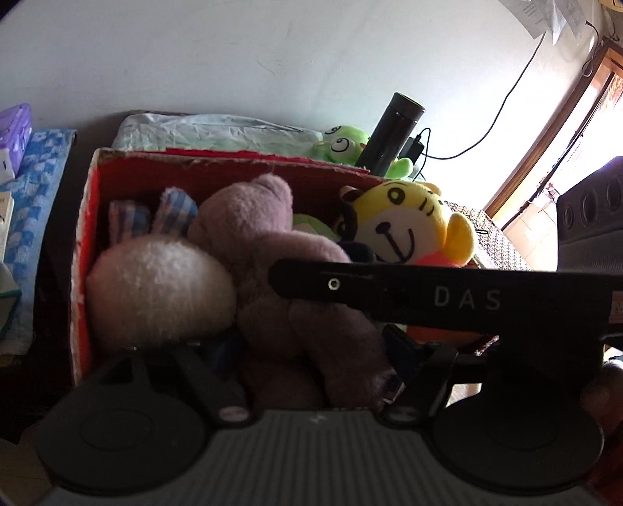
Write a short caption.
A black gripper reaches over a red box of soft toys beside a pale wall.
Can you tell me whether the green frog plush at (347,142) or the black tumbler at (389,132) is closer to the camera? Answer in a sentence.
I'd say the black tumbler.
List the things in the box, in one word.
Plushies
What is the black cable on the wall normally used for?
It normally carries power or a signal to a device.
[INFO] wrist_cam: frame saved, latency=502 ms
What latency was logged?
502 ms
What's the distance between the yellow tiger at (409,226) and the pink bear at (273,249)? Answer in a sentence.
That's roughly 13.3 centimetres.
